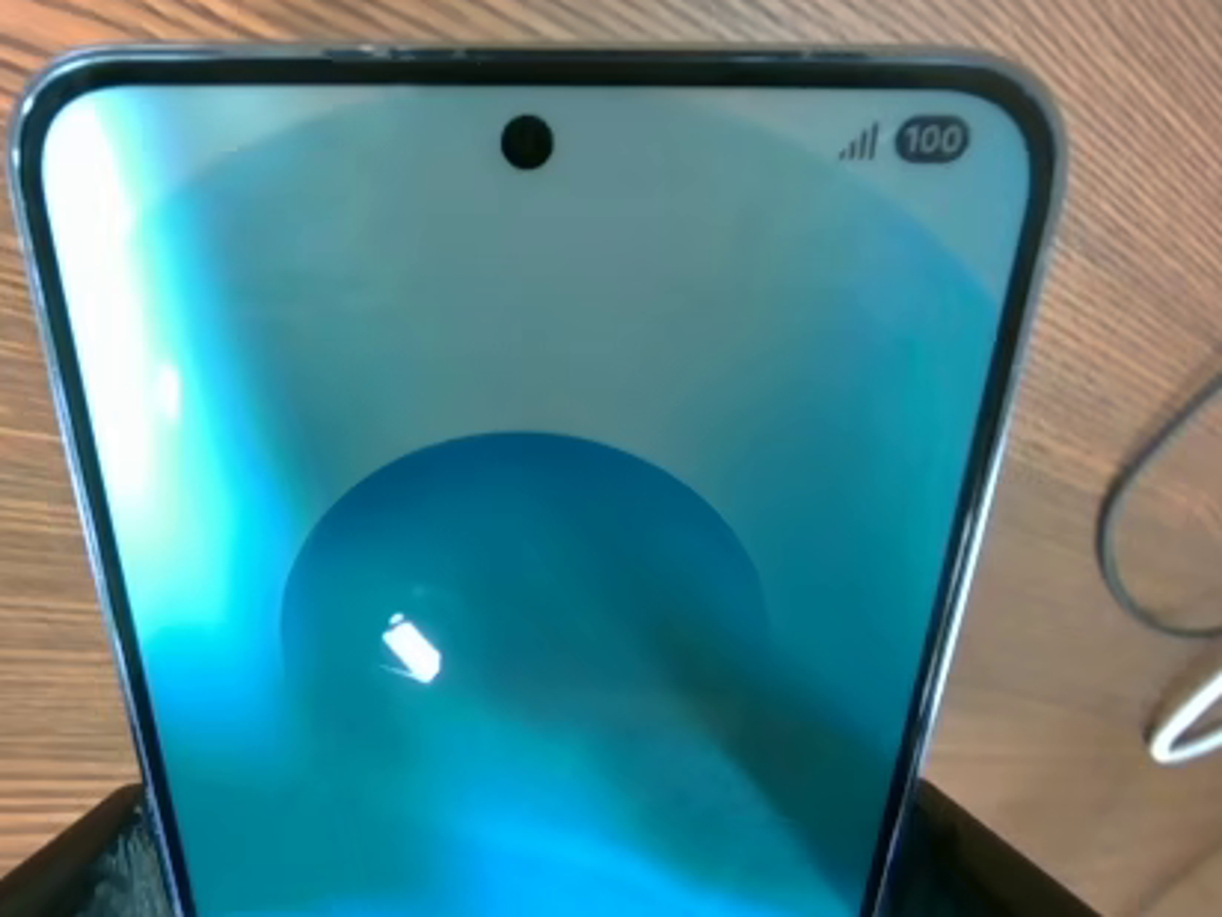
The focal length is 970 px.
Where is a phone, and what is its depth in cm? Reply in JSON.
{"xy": [532, 327], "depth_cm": 6.4}
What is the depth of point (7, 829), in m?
0.198
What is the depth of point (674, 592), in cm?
7.3
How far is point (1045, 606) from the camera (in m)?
0.332
